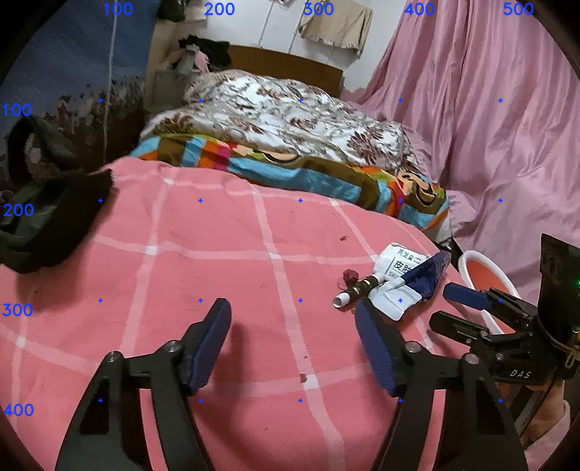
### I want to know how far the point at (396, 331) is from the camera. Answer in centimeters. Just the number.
8.1

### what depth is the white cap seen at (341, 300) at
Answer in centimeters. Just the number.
15.3

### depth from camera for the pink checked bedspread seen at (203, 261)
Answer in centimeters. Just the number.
15.7

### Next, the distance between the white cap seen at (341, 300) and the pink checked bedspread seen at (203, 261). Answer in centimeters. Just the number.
10.5

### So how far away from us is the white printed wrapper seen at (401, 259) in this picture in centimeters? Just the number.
18.2

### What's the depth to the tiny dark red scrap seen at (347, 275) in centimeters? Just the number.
17.6

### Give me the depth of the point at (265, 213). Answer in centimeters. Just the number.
22.6

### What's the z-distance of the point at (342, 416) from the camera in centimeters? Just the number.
9.6

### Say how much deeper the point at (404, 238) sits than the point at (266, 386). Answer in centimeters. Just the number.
16.3

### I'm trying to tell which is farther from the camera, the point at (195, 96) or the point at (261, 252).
point at (195, 96)

